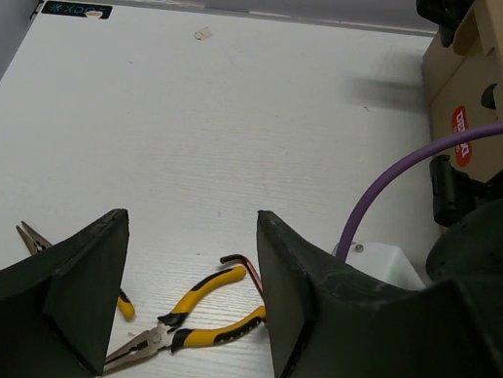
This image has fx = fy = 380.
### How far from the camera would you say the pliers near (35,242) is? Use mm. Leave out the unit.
402

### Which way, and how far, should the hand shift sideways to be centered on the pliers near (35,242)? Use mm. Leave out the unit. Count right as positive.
-175

